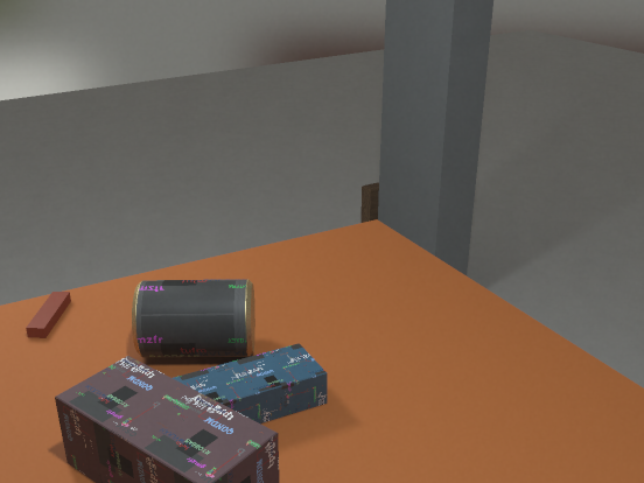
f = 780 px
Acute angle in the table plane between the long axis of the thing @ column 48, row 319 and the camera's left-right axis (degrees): 87
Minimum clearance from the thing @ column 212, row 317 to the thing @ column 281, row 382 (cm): 2.3
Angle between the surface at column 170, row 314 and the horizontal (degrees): 54
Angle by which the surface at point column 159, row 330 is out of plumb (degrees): 13
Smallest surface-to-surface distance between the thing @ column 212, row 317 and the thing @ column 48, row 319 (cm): 10.4
